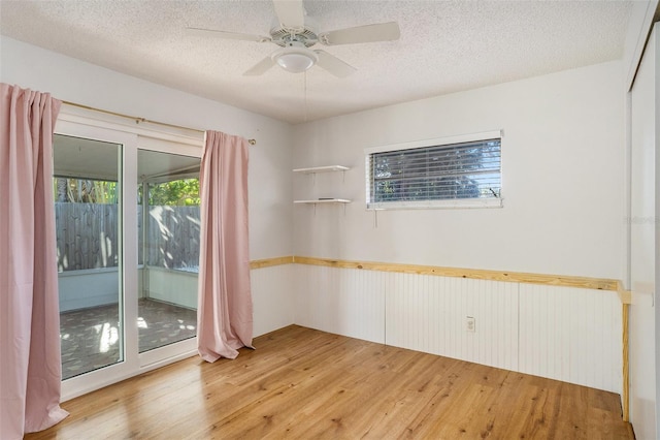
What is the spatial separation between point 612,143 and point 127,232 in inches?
152

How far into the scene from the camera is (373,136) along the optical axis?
3945mm

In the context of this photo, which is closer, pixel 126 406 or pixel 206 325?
pixel 126 406

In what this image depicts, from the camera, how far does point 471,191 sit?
338 centimetres

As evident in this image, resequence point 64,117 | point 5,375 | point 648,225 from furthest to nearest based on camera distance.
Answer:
1. point 64,117
2. point 5,375
3. point 648,225

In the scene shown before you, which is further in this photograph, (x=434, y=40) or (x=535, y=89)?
(x=535, y=89)

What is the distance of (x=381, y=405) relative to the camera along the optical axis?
8.50 feet

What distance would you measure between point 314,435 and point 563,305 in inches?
85.9

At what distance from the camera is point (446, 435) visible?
223 centimetres

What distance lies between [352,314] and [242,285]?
127 centimetres

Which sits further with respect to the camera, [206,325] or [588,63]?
[206,325]

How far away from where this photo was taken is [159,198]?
3.31 metres

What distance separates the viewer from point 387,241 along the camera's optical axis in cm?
385

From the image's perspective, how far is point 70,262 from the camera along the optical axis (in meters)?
2.71

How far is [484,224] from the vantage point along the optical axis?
328 centimetres

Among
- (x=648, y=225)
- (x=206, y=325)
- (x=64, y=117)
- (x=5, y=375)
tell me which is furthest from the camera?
(x=206, y=325)

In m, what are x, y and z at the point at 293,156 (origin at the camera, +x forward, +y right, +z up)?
(4.61, -0.46, 0.80)

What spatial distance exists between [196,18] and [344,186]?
2.38m

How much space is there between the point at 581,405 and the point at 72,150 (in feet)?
13.5

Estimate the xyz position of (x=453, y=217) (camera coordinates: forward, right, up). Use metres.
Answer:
(3.44, 1.17, 0.02)

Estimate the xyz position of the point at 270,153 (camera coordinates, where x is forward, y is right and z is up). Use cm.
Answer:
(431, -70, 79)

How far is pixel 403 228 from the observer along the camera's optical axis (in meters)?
3.74

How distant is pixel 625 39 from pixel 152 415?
3996 mm
